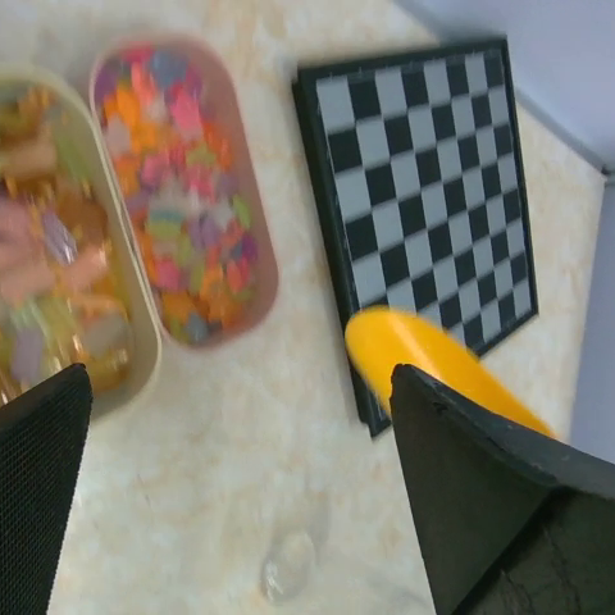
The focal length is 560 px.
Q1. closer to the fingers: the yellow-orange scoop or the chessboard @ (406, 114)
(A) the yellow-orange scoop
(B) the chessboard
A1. (A)

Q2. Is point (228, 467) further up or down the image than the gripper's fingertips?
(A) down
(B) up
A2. (A)

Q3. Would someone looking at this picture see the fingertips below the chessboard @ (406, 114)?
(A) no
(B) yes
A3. (B)

